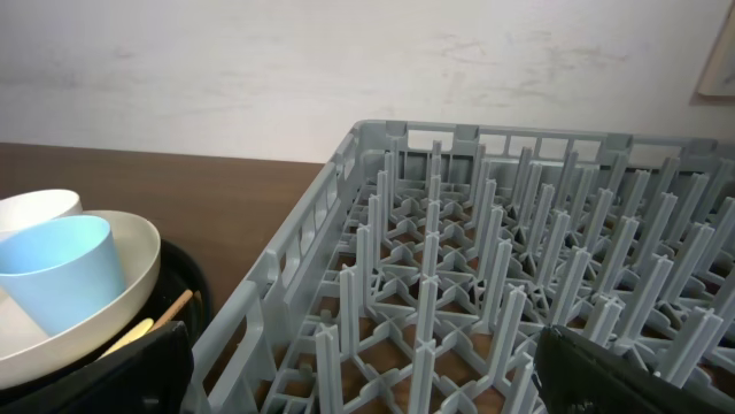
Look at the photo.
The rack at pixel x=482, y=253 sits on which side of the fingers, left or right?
Right.

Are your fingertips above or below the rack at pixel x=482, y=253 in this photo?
Below.

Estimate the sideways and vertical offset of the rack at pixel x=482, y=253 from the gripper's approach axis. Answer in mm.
Right by 109 millimeters / down by 114 millimeters.

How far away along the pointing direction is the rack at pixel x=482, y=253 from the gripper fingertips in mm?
227 millimeters.

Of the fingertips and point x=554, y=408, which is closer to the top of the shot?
The fingertips.

